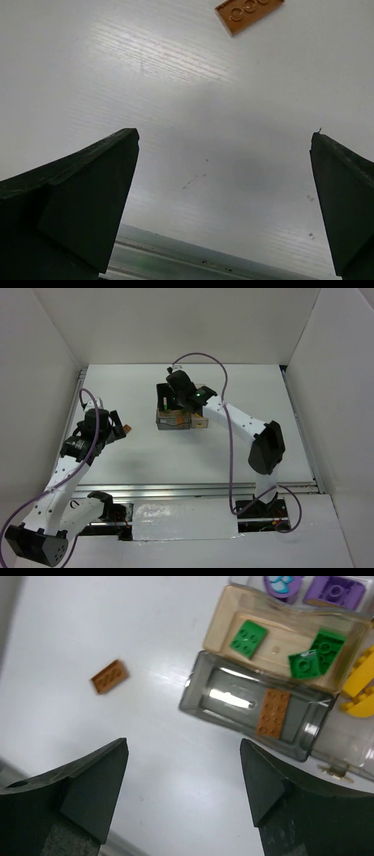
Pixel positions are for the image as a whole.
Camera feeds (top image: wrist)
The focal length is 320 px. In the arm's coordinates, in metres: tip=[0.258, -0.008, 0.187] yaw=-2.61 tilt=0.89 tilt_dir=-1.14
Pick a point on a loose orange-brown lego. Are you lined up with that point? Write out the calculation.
Loose orange-brown lego: pixel (250, 4)
Spot straight below the gripper: (209, 119)
Gap right in the picture ≈ 0.040 m
Gap up in the picture ≈ 0.116 m
Picture right, in the arm's axes = (cos(yaw), sin(yaw)) = (cos(-2.61), sin(-2.61)) = (-0.862, -0.507)
Picture up, in the arm's axes = (-sin(yaw), cos(yaw)) = (0.507, -0.862)
Move = gap right · picture right + gap up · picture up = 0.040 · (-0.862, -0.507) + 0.116 · (0.507, -0.862) = (0.024, -0.120) m
Target = tip + move = (0.258, -0.008) + (0.024, -0.120) = (0.282, -0.128) m
Distance to move = √(0.024² + (-0.120)²) = 0.122 m
Lined up (within 0.02 m)? 0.122 ≥ 0.02, so no
